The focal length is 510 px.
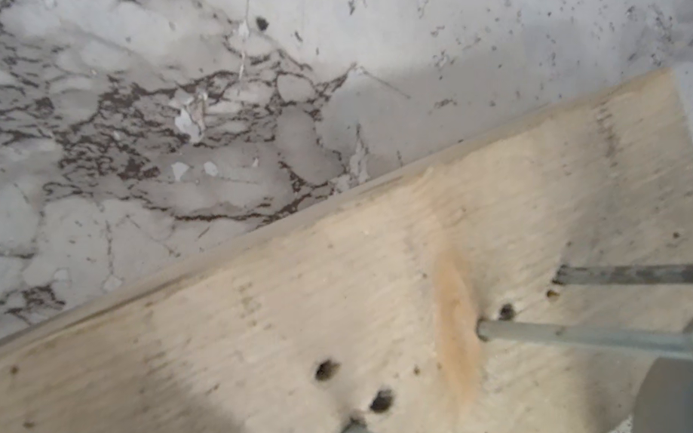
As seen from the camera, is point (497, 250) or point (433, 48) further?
point (433, 48)

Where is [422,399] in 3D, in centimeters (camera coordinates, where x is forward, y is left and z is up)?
(11.0, -1.4, -3.5)

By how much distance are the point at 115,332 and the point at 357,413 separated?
0.049 m

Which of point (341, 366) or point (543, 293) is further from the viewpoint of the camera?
point (543, 293)

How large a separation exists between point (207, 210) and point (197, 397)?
60 mm

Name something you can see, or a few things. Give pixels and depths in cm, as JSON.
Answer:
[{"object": "wooden board", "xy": [293, 340], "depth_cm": 9.5}]

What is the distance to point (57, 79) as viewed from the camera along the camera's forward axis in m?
0.115

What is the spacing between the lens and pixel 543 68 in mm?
205

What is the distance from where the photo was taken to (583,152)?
140mm

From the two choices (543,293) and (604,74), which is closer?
(543,293)

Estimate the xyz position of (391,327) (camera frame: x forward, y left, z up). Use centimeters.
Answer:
(10.7, -0.8, -2.1)

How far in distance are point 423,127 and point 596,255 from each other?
6.1cm

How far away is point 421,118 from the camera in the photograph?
0.175m

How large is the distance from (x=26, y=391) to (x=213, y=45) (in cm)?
9.7

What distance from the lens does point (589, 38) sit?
8.64 inches

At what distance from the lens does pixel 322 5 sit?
15.7 centimetres

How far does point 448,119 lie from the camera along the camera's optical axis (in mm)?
181

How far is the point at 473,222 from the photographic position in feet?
0.395
